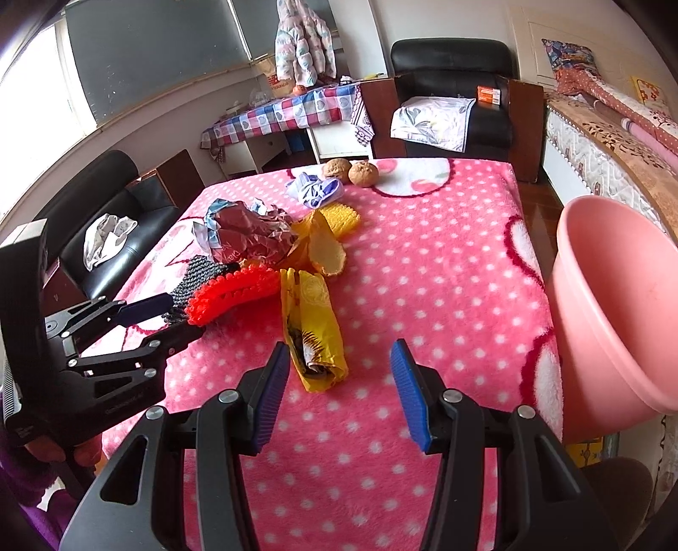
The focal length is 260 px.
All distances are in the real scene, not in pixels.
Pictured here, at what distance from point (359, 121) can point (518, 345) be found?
1.363 m

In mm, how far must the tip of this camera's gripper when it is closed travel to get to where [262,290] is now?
65

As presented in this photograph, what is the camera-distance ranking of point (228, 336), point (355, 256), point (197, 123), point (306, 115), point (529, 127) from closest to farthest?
point (228, 336) < point (355, 256) < point (529, 127) < point (306, 115) < point (197, 123)

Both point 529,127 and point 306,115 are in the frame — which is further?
point 306,115

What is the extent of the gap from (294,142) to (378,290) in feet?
7.068

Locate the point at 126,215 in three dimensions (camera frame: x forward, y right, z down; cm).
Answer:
(97.5, -109.1, -32.7)

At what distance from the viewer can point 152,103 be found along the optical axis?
3.635ft

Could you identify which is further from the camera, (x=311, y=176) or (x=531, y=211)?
(x=531, y=211)

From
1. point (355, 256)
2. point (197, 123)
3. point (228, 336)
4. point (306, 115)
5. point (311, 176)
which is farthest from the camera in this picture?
point (197, 123)

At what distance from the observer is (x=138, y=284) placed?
0.300 meters

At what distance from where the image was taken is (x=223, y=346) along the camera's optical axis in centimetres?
19.4

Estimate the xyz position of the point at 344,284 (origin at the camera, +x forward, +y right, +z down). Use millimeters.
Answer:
(212, 3, 4)

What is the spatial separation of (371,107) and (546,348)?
1345 millimetres

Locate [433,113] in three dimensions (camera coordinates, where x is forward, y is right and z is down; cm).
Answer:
(99.8, 44.2, -78.4)

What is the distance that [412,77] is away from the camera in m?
1.178

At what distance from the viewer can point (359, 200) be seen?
0.962 feet

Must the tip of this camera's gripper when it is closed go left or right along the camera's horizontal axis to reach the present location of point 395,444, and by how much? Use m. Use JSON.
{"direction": "right", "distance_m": 0.029}

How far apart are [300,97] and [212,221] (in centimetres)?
143.3

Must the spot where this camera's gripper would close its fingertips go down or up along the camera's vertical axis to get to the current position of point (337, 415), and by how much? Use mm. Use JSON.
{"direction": "down", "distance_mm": 43}

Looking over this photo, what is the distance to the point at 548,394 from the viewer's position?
101mm

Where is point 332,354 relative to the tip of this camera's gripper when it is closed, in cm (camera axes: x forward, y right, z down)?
(1.6, -0.5, 0.6)

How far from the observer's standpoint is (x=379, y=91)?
1.029 metres

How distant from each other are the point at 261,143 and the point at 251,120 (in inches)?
12.23

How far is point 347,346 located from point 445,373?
0.068 m

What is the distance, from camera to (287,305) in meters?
0.177

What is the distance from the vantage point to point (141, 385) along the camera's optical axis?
0.318ft

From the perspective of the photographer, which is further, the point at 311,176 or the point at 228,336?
the point at 311,176
